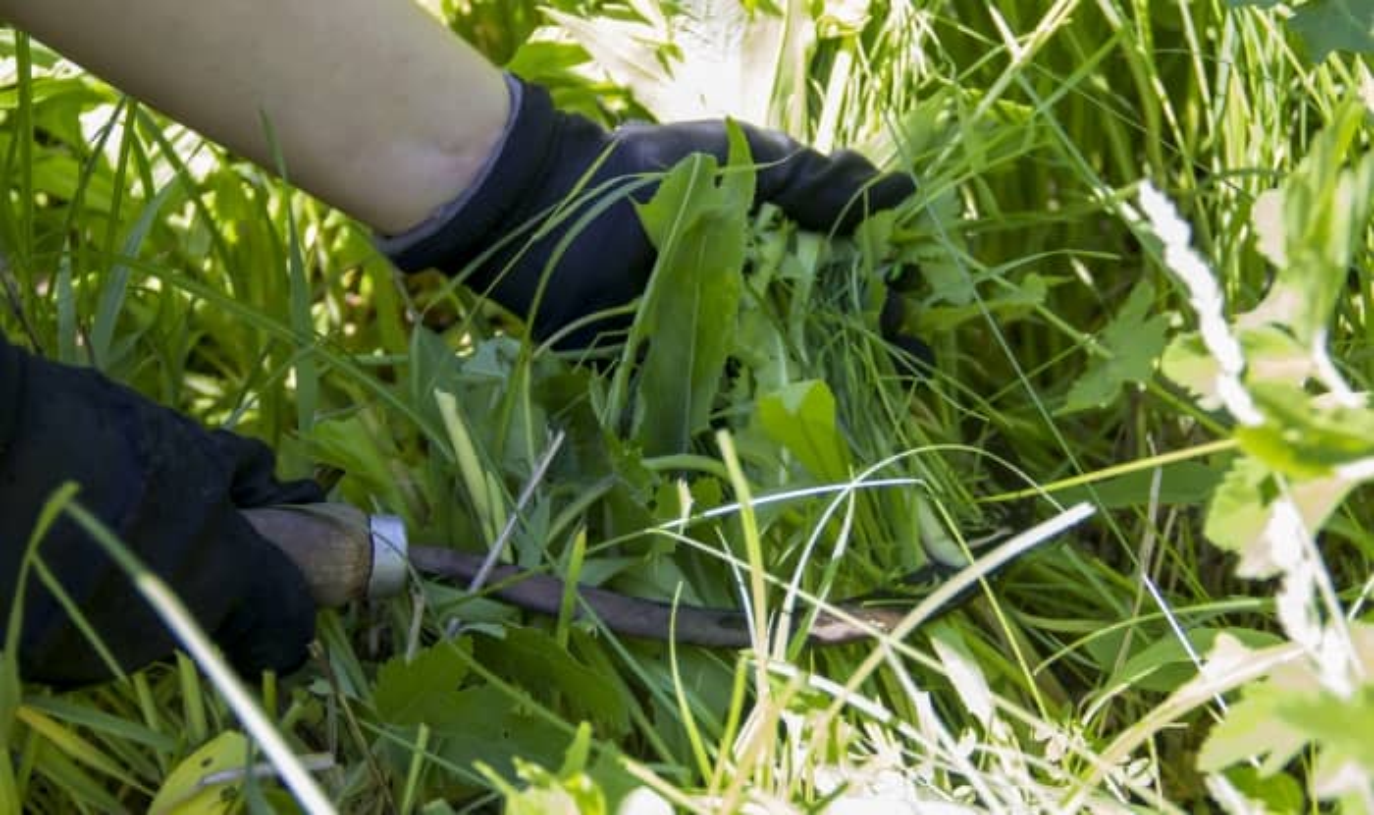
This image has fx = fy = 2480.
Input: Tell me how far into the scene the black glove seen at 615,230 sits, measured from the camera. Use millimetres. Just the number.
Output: 969
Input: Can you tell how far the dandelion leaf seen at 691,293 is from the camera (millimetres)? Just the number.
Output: 902
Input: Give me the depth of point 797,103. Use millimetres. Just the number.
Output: 1027
